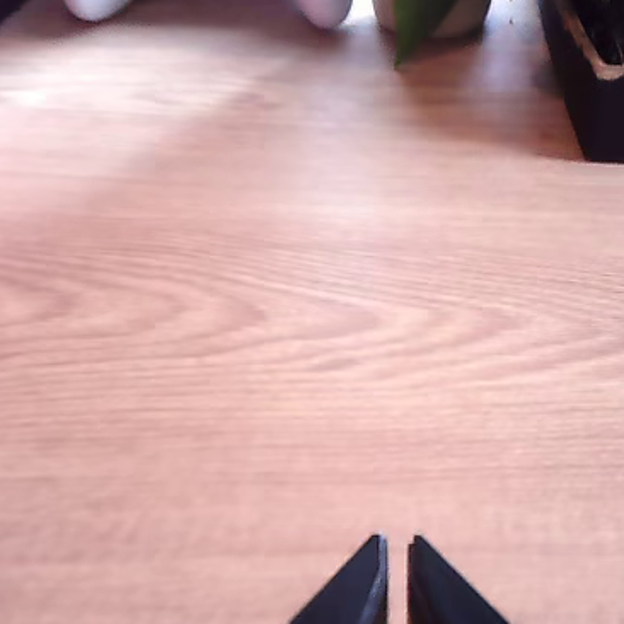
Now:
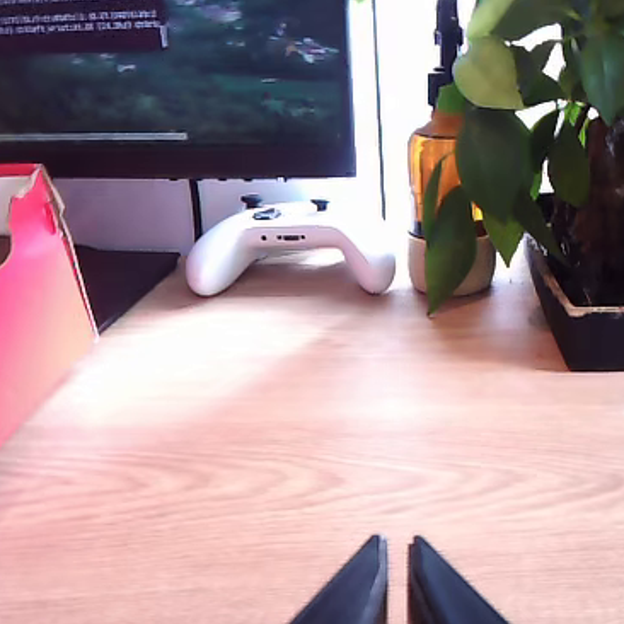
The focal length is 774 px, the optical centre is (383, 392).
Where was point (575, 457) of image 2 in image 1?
[587, 293]
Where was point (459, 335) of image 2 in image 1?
[436, 98]
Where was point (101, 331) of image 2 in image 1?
out of view
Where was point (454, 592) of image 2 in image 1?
on the gripper
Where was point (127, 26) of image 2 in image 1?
out of view
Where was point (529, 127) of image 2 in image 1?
out of view
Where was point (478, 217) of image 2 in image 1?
out of view
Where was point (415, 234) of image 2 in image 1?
out of view
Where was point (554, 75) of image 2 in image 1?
out of view
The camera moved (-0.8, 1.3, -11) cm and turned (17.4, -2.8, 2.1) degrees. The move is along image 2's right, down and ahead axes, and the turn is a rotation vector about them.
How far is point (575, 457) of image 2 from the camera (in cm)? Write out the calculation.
Same point in image 1: (587, 293)
Lens distortion: small
With the camera's turn undone = (587, 293) rotated by (-17.4, 2.8, -2.1) degrees = (630, 522)
Shift in y = 522 − 457 = 65 px
Pixels from centre = 522 − 392 = 130 px
Depth = (focal length × move down − pixels from centre × move ahead) ÷ shift = (774 × 1.3 − 130 × (-11)) ÷ 65 = (1006.2 − (-1430)) ÷ 65 = 2436.2 ÷ 65 = 37.5 cm
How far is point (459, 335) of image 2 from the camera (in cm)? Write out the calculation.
Same point in image 1: (436, 98)
Lens distortion: small
With the camera's turn undone = (436, 98) rotated by (-17.4, 2.8, -2.1) degrees = (464, 343)
Shift in y = 343 − 335 = 8 px, too small to triangulate
Estimated depth ≈ 50.1 cm
